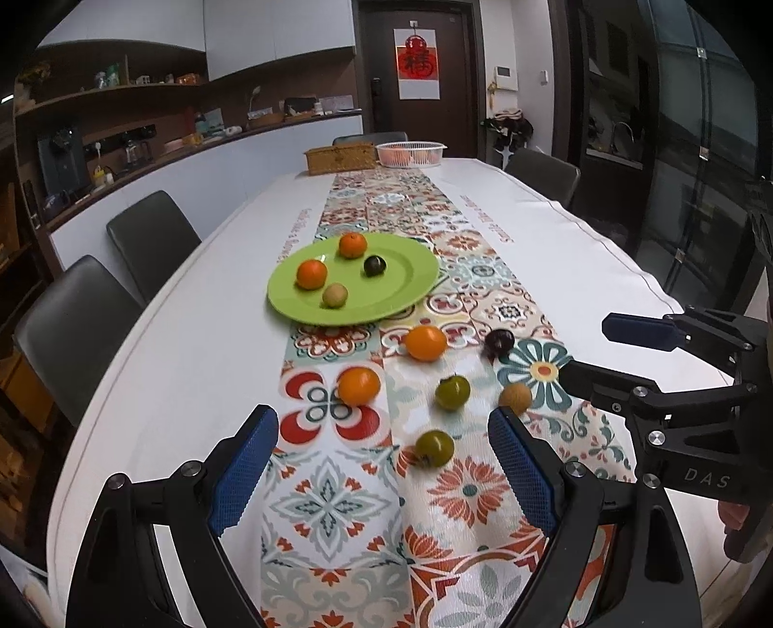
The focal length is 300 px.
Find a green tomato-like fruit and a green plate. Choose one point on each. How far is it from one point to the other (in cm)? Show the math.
Green tomato-like fruit: pixel (452, 393), depth ≈ 21.9 cm
Green plate: pixel (409, 278), depth ≈ 36.6 cm
Difference across the image ≈ 11.4 cm
Depth difference = 36.6 - 21.9 = 14.7 cm
Distance = √(difference across the image² + depth difference²) = √(11.4² + 14.7²) = 18.6 cm
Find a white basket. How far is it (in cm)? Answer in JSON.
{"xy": [395, 153], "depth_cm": 93.4}
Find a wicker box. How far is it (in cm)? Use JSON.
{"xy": [344, 158], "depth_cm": 94.4}
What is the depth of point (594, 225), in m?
1.702
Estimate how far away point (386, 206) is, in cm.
61.6
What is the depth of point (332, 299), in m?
0.323
